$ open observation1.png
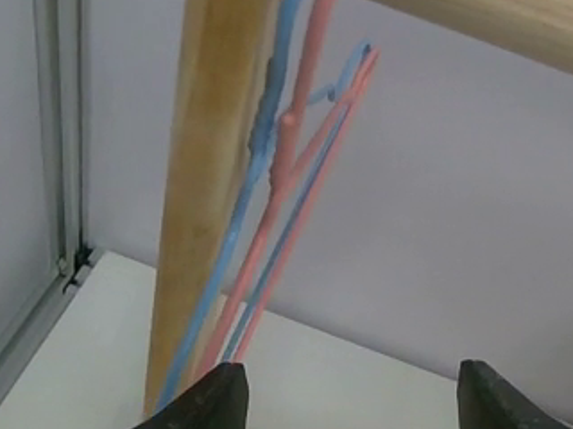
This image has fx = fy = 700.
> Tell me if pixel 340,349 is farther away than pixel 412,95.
Yes.
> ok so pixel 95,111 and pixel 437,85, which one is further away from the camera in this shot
Comparing how far pixel 95,111 and pixel 437,85 are from the camera, the farther is pixel 95,111.
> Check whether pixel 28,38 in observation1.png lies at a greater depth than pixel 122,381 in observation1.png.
No.
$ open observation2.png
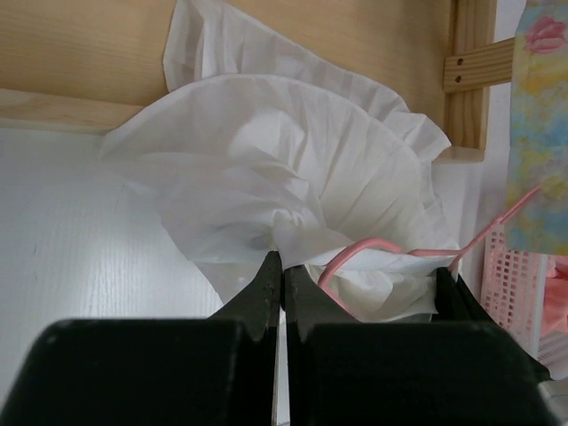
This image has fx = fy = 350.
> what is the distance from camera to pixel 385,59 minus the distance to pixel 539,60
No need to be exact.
The additional distance from the camera to pixel 385,59, beyond pixel 539,60, is 119 millimetres.
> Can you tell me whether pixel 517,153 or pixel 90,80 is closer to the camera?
Looking at pixel 517,153 and pixel 90,80, the camera sits closer to pixel 90,80.
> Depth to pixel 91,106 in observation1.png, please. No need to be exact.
Pixel 91,106 in observation1.png is at a depth of 641 millimetres.
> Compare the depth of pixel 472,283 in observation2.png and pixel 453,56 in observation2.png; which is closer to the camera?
Out of pixel 472,283 in observation2.png and pixel 453,56 in observation2.png, closest to the camera is pixel 453,56 in observation2.png.
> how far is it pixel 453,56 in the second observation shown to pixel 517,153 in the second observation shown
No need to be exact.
Pixel 517,153 in the second observation shown lies at a distance from pixel 453,56 in the second observation shown of about 184 millimetres.
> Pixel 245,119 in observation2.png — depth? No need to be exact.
The estimated depth of pixel 245,119 in observation2.png from the camera is 269 millimetres.
